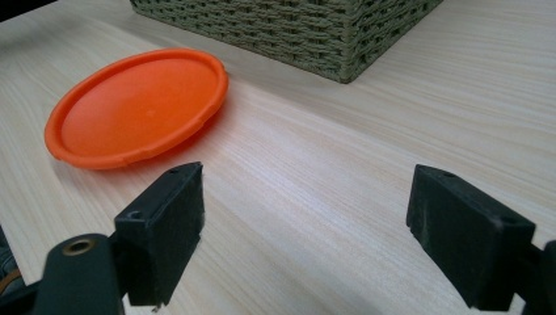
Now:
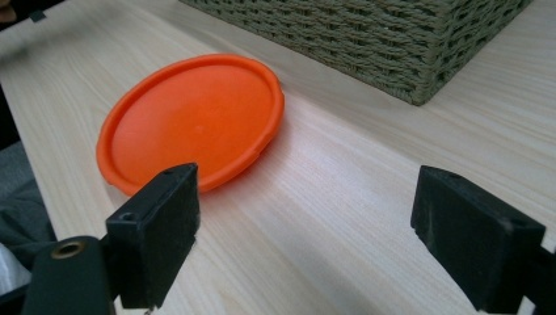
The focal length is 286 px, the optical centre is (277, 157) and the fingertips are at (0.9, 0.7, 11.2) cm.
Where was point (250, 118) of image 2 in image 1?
[197, 99]
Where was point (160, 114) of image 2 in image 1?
[111, 102]
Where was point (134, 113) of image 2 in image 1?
[84, 103]
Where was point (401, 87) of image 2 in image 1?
[330, 68]
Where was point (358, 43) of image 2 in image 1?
[292, 33]
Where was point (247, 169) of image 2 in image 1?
[192, 139]
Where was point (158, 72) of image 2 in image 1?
[107, 67]
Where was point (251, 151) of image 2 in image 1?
[195, 120]
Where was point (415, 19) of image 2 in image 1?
[330, 4]
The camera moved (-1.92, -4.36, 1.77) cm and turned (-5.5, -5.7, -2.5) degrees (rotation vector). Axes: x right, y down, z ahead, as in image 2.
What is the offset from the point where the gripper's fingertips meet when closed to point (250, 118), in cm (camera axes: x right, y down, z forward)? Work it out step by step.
Match in image 1: (197, 99)
Lens distortion: small
Without the rotation = (197, 99) rotated by (5.5, 5.7, 2.5) degrees = (229, 69)
Disparity in y = 69 - 118 = -49 px
Pixels from centre = 69 - 157 = -88 px
Depth = (focal length × move down - pixels from centre × move ahead) / disparity = (286 × (-4.36) - (-88) × 1.77) / (-49) = (-1246.96 - (-155.76)) / (-49) = -1091.2 / (-49) = 22.3 cm
Right of the camera = (x - centre x) × depth / focal length = (250 - 277) × 22.3 / 286 = -2.1 cm
Down from the camera = (y - centre y) × depth / focal length = (118 - 157) × 22.3 / 286 = -3.0 cm
From the fingertips = (right, down, depth) - fingertips = (-2.1, -3.0, 22.3) - (0.9, 0.7, 11.2) = (-3.0, -3.7, 11.1) cm
Would the fingertips close on that exact spot? no
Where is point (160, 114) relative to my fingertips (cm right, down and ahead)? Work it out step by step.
Match in image 1: (111, 102)
Lens distortion: small
Without the rotation = (111, 102) rotated by (5.5, 5.7, 2.5) degrees = (147, 70)
Disparity in y = 70 - 114 = -44 px
Pixels from centre = 70 - 157 = -87 px
Depth = (focal length × move down - pixels from centre × move ahead) / disparity = (286 × (-4.36) - (-87) × 1.77) / (-44) = (-1246.96 - (-153.99)) / (-44) = -1092.97 / (-44) = 24.8 cm
Right of the camera = (x - centre x) × depth / focal length = (160 - 277) × 24.8 / 286 = -10.1 cm
Down from the camera = (y - centre y) × depth / focal length = (114 - 157) × 24.8 / 286 = -3.7 cm
From the fingertips = (right, down, depth) - fingertips = (-10.1, -3.7, 24.8) - (0.9, 0.7, 11.2) = (-11.0, -4.4, 13.6) cm
Would the fingertips close on that exact spot? no
